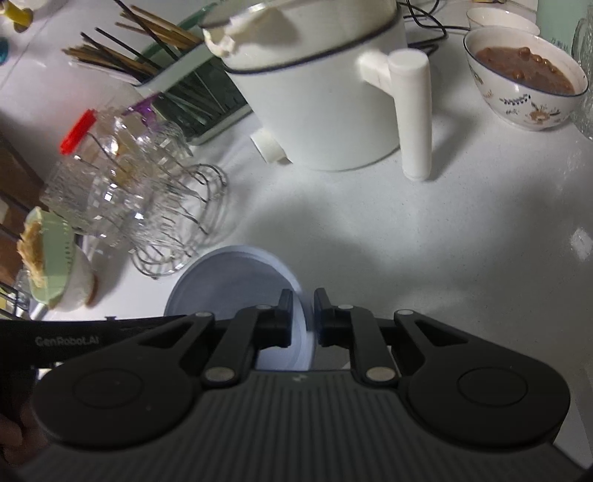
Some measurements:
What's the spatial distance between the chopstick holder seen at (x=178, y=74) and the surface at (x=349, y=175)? 0.260 m.
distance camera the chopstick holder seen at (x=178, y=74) 0.295 m.
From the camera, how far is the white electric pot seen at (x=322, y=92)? 0.183 m.
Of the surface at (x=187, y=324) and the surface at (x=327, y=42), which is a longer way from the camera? The surface at (x=327, y=42).
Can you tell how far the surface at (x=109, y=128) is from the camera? 0.306 m.
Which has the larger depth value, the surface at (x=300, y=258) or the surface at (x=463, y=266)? The surface at (x=300, y=258).
